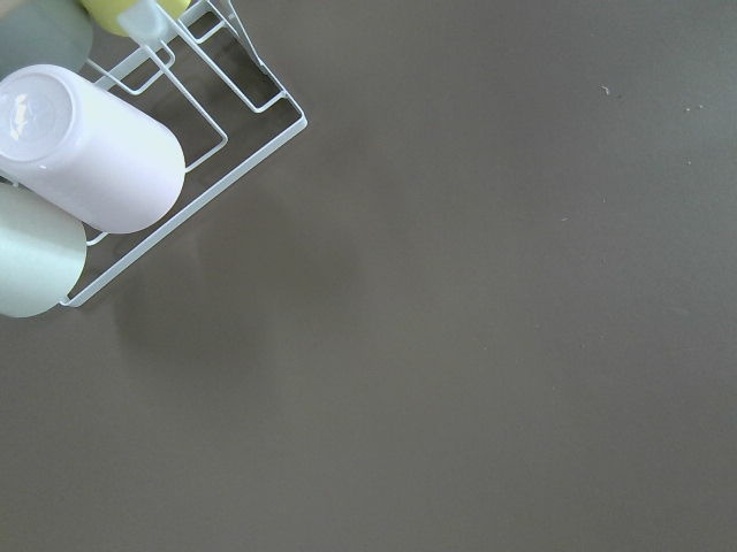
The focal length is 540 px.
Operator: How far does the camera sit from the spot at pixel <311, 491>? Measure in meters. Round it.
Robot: 0.37 meters.
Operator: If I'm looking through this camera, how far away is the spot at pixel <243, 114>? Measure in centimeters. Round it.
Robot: Close to 41 centimeters.
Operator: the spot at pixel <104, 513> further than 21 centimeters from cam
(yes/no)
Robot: Yes.
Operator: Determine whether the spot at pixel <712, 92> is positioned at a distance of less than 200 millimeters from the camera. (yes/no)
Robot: No.
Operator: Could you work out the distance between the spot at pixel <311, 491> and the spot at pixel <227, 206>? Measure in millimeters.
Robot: Somewhere around 215 millimeters.
